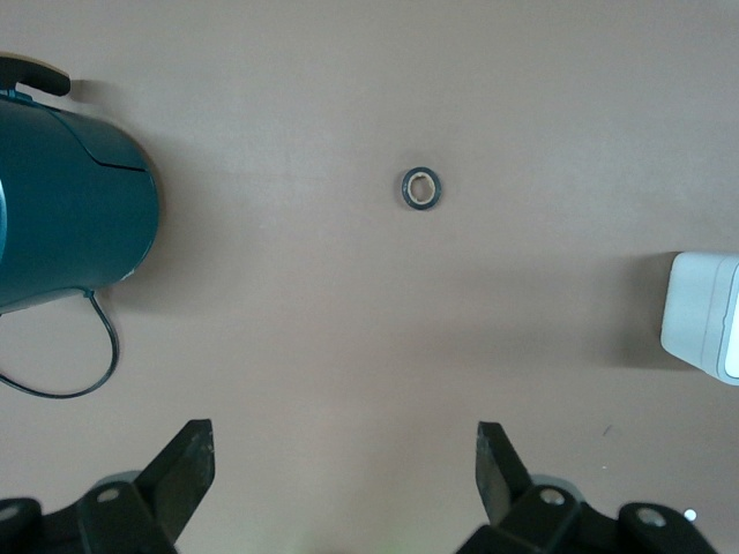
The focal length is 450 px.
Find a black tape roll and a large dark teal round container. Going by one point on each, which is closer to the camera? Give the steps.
Black tape roll: pixel (423, 189), depth ≈ 59.7 cm
Large dark teal round container: pixel (64, 212), depth ≈ 42.0 cm
Compare the depths: 42.0 < 59.7
Answer: large dark teal round container
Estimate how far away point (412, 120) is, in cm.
58.3
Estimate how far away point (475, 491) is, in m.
0.663
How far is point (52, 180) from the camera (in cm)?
40.8
